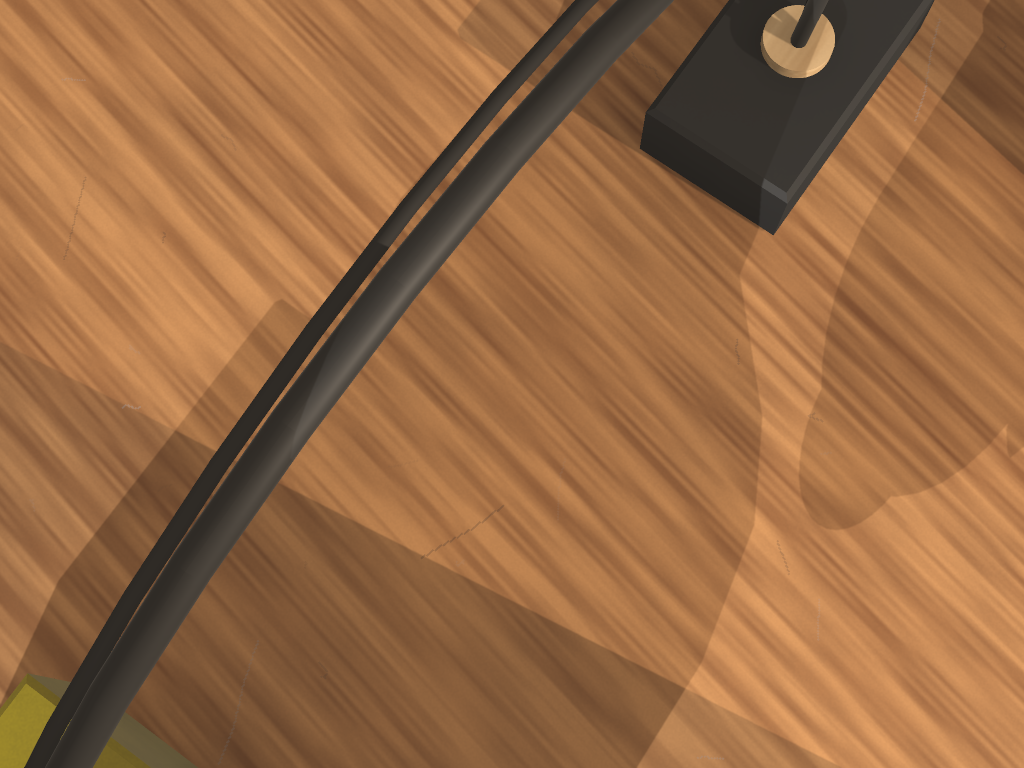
| the spot at pixel <482, 203> vs the spot at pixel <673, 116> nearer camera | spot at pixel <482, 203> |
| the spot at pixel <811, 104> depth value (millimeters) | 486 |
| the spot at pixel <482, 203> ↔ the spot at pixel <717, 76> distance (millimeters) | 318 |
| estimated 3D distance, the spot at pixel <652, 38> to the spot at pixel <811, 104> (millimeters) | 68 |
| estimated 3D distance, the spot at pixel <161, 746> to the spot at pixel <673, 116> (millimeters) | 243 |
| estimated depth of the spot at pixel <652, 38> (millimeters) | 528 |
| estimated depth of the spot at pixel <717, 76> (millimeters) | 489 |
| the spot at pixel <610, 217> distance from viewpoint (millimeters) | 513 |
